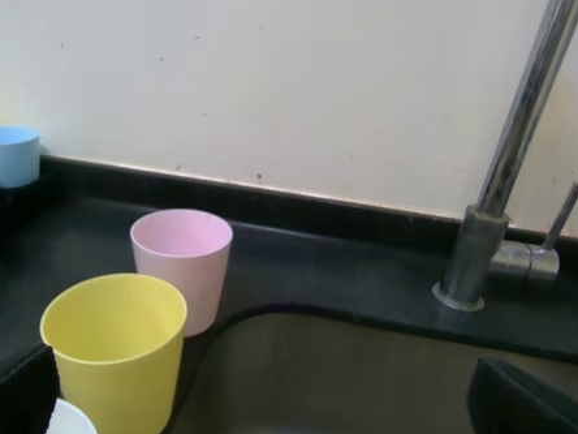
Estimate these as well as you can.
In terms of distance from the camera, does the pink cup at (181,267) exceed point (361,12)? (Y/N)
N

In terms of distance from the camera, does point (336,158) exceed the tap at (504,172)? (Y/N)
Y

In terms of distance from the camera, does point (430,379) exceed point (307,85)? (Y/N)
N

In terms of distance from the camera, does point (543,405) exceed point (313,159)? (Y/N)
N

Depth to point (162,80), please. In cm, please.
48.1

